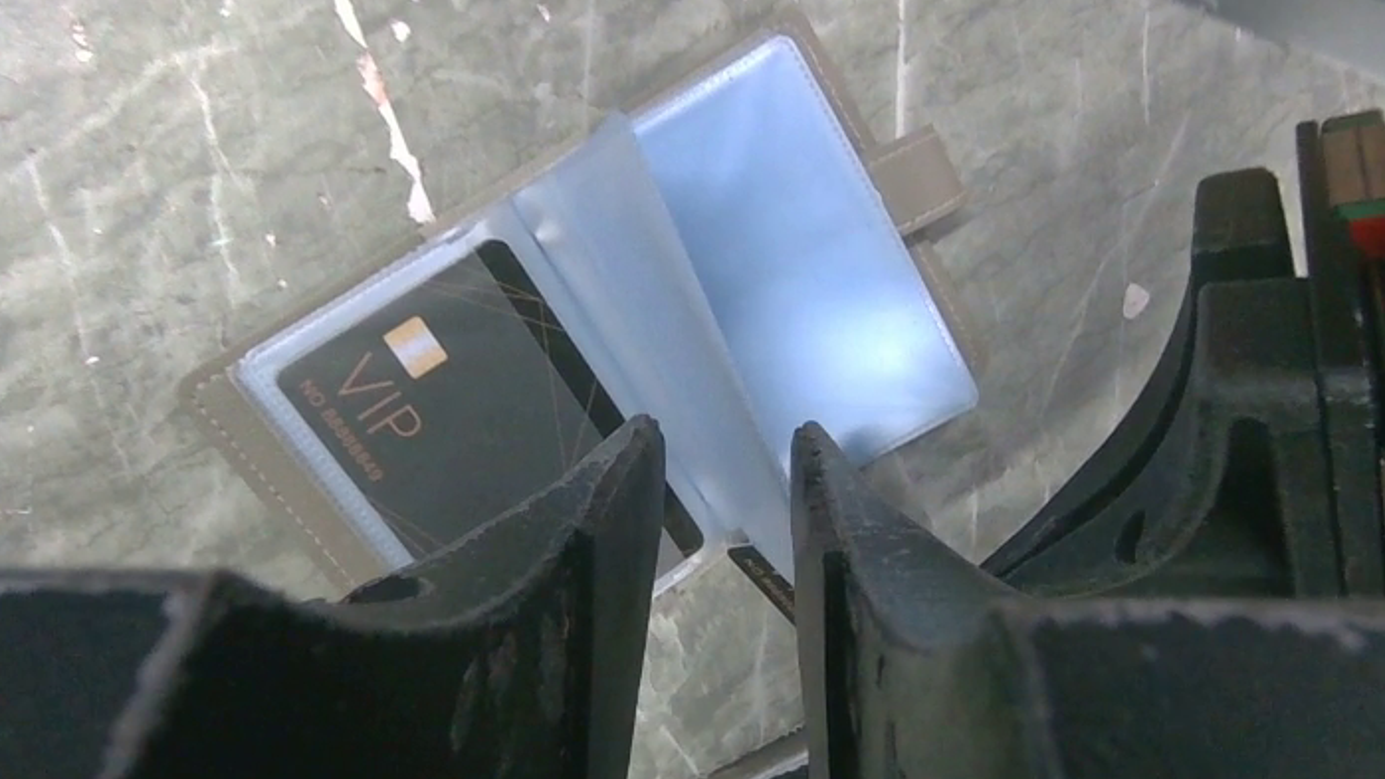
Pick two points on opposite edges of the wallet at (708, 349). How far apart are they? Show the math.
Actual span ≈ 17.8 cm
Endpoints: (332, 575), (964, 196)
Span in the image = √((964 − 332)² + (575 − 196)²) = 737 px
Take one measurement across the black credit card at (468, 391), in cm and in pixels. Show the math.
Actual span ≈ 5.7 cm
Endpoints: (347, 473), (563, 329)
Span in the image = √((563 − 347)² + (473 − 329)²) = 260 px
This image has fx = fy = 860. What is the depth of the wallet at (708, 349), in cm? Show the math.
Depth = focal length × actual span / span in the image = 860 × 17.8 / 737 = 20.8 cm
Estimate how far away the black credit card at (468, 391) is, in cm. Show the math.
Depth = focal length × actual span / span in the image = 860 × 5.7 / 260 = 18.9 cm
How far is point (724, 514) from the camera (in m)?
0.213
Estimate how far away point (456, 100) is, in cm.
18.8
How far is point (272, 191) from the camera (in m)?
0.179
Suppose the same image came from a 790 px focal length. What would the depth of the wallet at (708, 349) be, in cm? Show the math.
Depth = focal length × actual span / span in the image = 790 × 17.8 / 737 = 19.1 cm
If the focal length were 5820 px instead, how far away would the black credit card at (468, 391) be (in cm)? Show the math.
Depth = focal length × actual span / span in the image = 5820 × 5.7 / 260 = 127.6 cm
